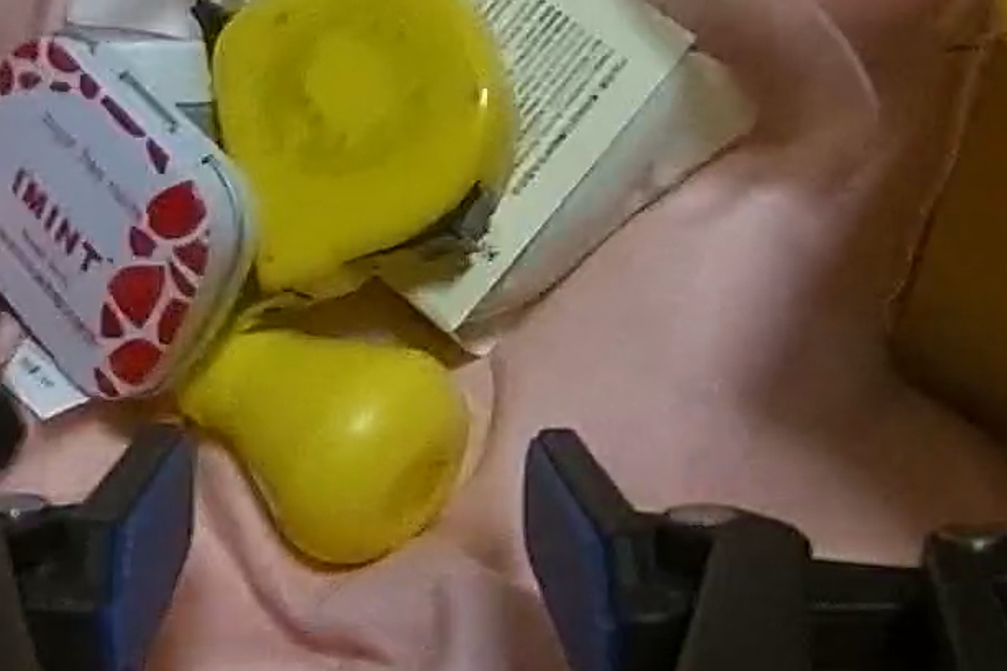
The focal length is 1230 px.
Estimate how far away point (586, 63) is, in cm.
22.0
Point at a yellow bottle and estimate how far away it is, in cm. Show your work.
Location: (350, 438)
Edge pixels: (263, 328), (425, 527)
Size in the image = sqrt((425 - 263)**2 + (527 - 328)**2) = 257 px
Actual size ~ 4.4 cm
Depth = focal length * actual size / size in the image = 1230 * 4.4 / 257 = 21.1 cm
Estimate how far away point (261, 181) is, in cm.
21.0
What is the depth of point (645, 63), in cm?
21.7
